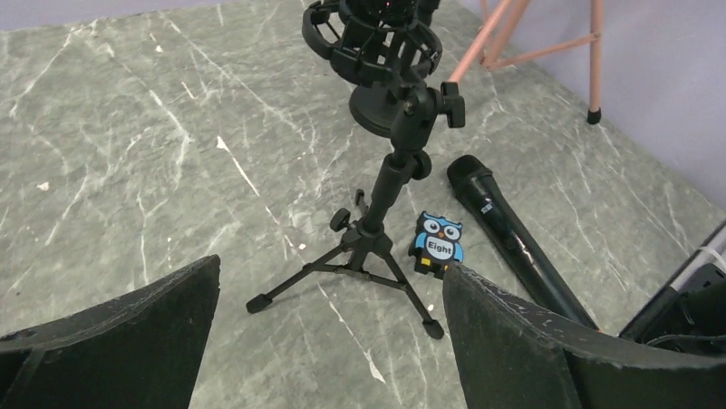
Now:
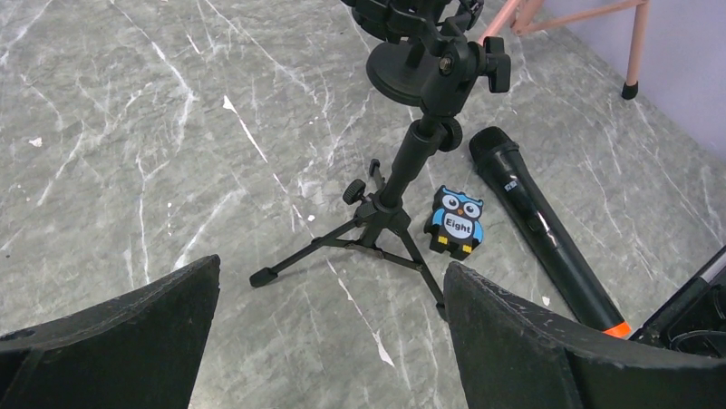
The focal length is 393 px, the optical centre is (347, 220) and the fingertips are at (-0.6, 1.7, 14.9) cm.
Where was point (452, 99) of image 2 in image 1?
[417, 135]
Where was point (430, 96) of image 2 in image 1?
[399, 133]
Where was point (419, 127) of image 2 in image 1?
[392, 160]
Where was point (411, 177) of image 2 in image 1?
[388, 204]
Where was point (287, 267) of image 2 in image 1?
[281, 292]
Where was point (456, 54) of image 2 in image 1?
[416, 98]
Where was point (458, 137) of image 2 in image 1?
[428, 167]
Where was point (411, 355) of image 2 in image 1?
[401, 371]
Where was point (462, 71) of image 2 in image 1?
[423, 111]
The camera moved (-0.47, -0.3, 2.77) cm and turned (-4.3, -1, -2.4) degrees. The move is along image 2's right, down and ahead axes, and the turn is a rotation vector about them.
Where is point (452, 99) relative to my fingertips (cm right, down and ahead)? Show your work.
Same point in image 1: (417, 135)
Lens distortion: small
Without the rotation = (417, 135) rotated by (4.3, 1, 2.4) degrees = (430, 106)
Disparity in x = 430 − 452 = -22 px
Pixels from centre = 430 − 347 = 83 px
Depth = (focal length × move right − pixels from centre × move ahead) / disparity = (393 × (-0.47) − 83 × 2.77) / (-22) = (-184.71 − 229.91) / (-22) = -414.62 / (-22) = 18.8 cm
Right of the camera = (x − centre x) × depth / focal length = (452 − 347) × 18.8 / 393 = 5.0 cm
Down from the camera = (y − centre y) × depth / focal length = (99 − 220) × 18.8 / 393 = -5.8 cm
From the fingertips = (right, down, depth) − fingertips = (5.0, -5.8, 18.8) − (-0.6, 1.7, 14.9) = (5.6, -7.5, 3.9) cm
Between the fingers? no
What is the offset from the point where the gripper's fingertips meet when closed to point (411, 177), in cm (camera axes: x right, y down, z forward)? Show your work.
Same point in image 1: (388, 204)
Lens distortion: small, but there's too little parallax to triangulate reliably
Estimated depth ≈ 26.1 cm
Right of the camera = (x − centre x) × depth / focal length = (411 − 347) × 26.1 / 393 = 4.3 cm
Down from the camera = (y − centre y) × depth / focal length = (177 − 220) × 26.1 / 393 = -2.9 cm
From the fingertips = (right, down, depth) − fingertips = (4.3, -2.9, 26.1) − (-0.6, 1.7, 14.9) = (4.9, -4.6, 11.2) cm
Between the fingers? no
